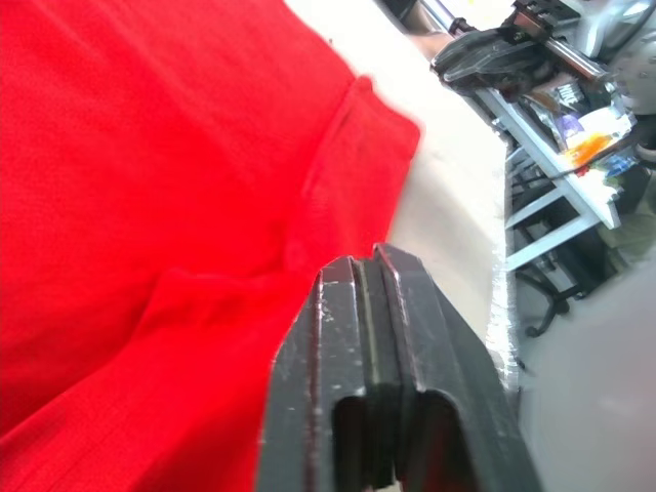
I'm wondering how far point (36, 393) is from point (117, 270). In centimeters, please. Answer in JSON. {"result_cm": 4.4}
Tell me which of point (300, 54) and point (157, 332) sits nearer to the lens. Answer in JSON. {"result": "point (157, 332)"}
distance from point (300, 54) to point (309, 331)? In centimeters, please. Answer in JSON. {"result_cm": 31.5}
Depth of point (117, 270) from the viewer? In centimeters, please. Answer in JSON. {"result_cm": 13.4}
